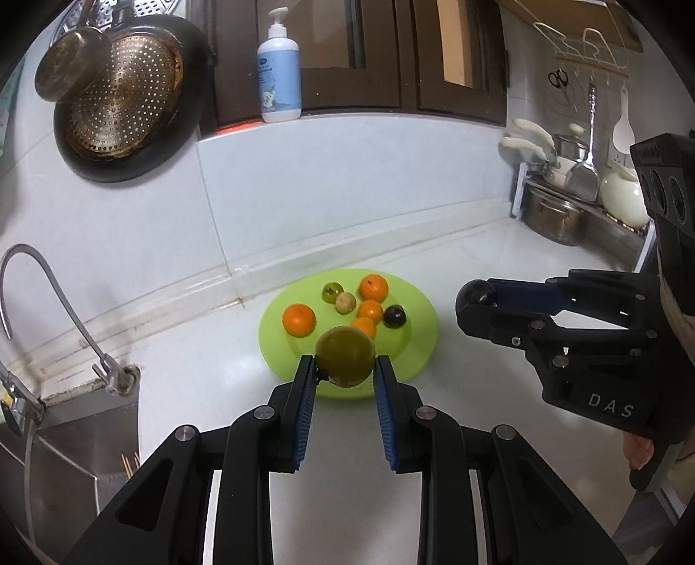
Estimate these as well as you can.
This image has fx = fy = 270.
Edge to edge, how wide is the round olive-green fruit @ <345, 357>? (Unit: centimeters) 2.5 centimetres
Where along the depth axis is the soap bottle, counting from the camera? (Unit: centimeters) 25.5 centimetres
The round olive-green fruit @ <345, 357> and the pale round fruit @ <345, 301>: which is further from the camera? The pale round fruit
